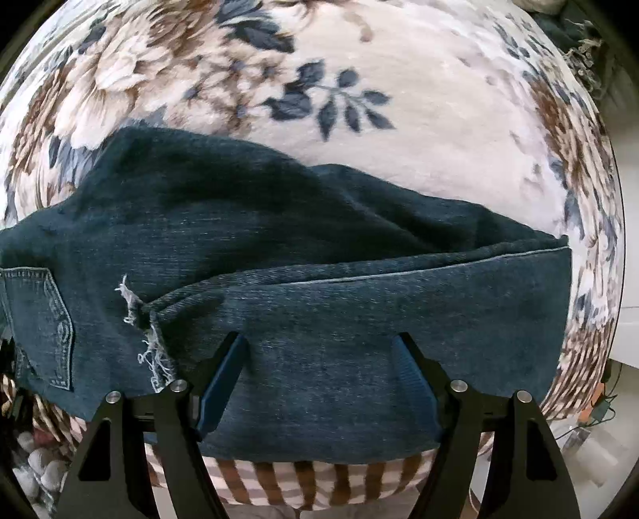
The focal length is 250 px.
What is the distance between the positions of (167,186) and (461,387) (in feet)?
0.608

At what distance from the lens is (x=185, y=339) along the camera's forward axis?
13.4cm

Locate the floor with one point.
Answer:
(591, 439)

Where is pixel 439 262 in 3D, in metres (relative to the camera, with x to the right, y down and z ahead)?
(0.082, -0.004, 0.150)

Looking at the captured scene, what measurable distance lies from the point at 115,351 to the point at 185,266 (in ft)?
0.324

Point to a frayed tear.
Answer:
(148, 331)

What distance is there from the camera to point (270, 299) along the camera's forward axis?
136 millimetres

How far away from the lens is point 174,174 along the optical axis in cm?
13.0

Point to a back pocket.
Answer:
(44, 319)

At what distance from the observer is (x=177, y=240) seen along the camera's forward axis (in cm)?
13.5

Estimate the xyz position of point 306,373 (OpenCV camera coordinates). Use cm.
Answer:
(-0.7, 6.4, 14.2)

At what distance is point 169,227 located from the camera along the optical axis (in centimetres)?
13.5

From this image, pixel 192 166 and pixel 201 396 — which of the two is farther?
pixel 192 166

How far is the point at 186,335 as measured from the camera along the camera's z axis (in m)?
0.135

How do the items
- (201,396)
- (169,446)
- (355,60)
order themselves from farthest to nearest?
(355,60) → (201,396) → (169,446)

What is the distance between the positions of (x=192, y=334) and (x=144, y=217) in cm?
8.5

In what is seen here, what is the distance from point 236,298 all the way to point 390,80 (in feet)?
0.715

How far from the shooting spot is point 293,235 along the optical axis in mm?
148

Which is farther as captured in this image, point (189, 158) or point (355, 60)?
point (355, 60)

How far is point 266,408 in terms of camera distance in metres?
0.143
